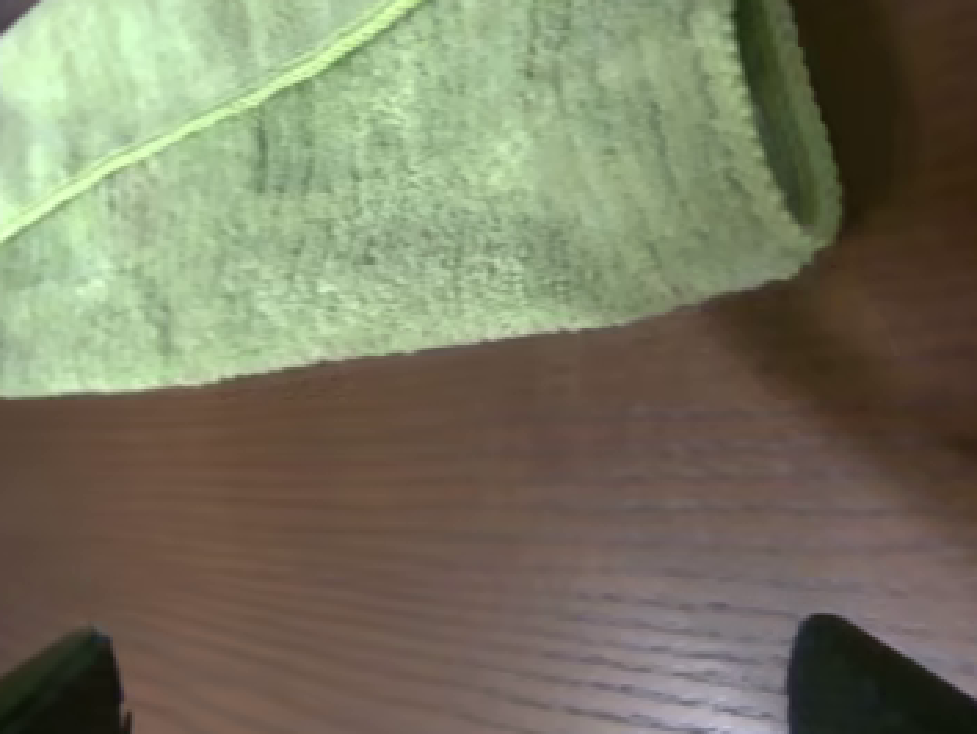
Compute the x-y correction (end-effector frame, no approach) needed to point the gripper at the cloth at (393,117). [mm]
Left by 9 millimeters, up by 42 millimeters.
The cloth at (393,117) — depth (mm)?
175 millimeters.
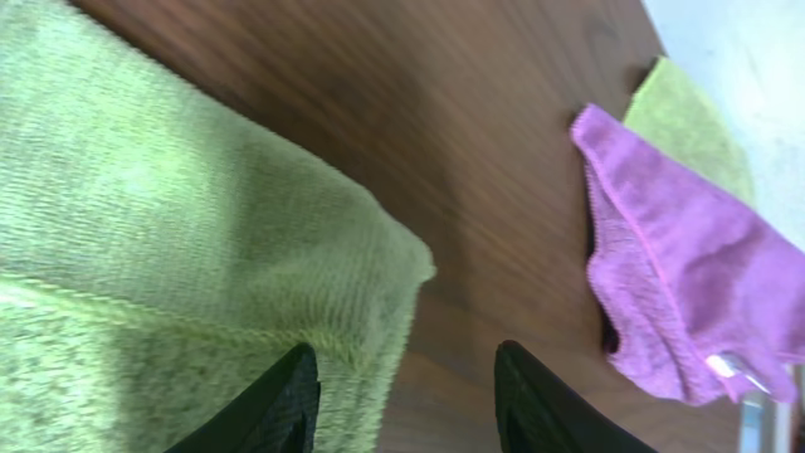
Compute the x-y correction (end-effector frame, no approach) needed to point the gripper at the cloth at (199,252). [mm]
Left by 48 millimeters, up by 25 millimeters.
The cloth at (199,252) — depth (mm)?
97 millimeters.
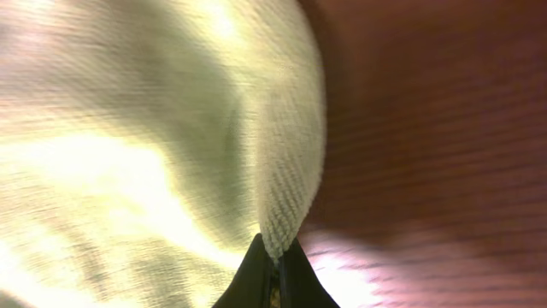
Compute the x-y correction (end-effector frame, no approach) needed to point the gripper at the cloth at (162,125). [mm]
Left by 46 millimeters, up by 33 millimeters.
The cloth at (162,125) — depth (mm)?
117 millimeters.
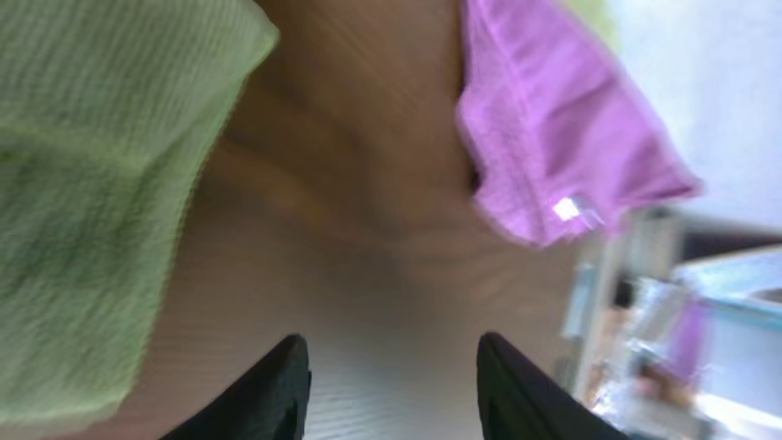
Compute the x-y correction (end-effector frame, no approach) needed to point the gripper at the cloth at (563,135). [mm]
Right by 130 millimeters, up by 5 millimeters.
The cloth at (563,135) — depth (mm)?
294 millimeters.
